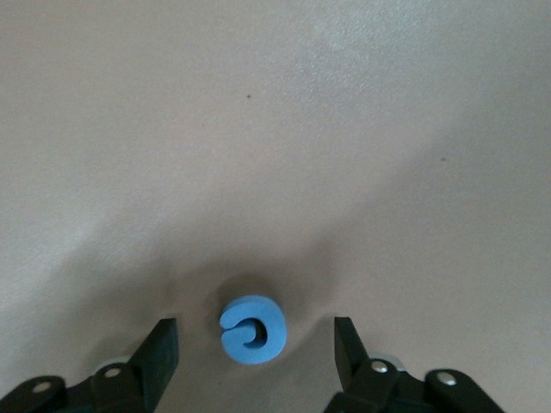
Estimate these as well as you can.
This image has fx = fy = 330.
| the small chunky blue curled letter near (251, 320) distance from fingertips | 6 millimetres |
